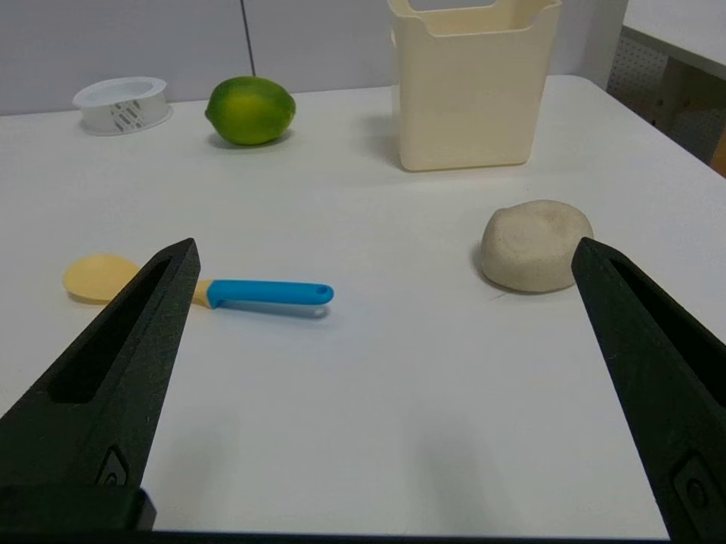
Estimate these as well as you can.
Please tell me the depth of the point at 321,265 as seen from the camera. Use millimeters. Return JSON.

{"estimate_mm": 324}

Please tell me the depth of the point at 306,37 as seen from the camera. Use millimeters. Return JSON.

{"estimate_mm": 581}

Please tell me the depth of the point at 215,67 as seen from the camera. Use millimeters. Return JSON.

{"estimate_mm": 601}

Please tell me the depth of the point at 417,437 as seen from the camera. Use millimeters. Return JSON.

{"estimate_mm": 220}

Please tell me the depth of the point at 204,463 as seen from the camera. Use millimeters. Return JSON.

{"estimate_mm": 214}

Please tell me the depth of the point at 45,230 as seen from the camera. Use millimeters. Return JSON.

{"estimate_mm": 378}

